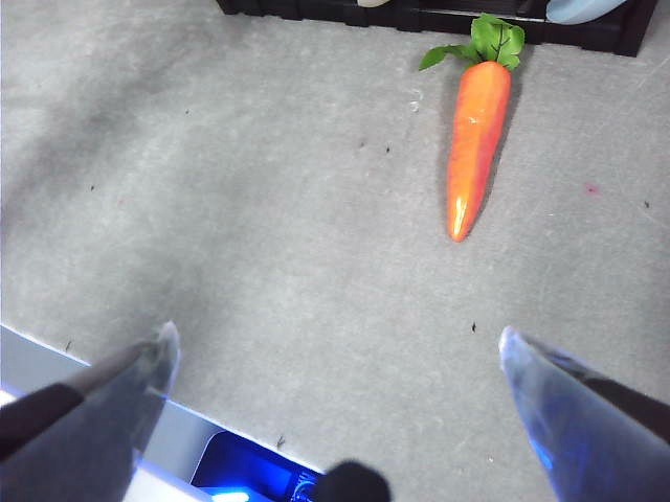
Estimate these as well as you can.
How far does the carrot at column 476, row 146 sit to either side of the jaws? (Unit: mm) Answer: right: 99 millimeters
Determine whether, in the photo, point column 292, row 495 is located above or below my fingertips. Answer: below
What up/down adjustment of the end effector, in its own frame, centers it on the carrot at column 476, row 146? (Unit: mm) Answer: up: 17 millimeters
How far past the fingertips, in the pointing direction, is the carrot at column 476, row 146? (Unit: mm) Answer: 236 millimeters
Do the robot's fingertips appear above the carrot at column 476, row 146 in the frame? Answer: no
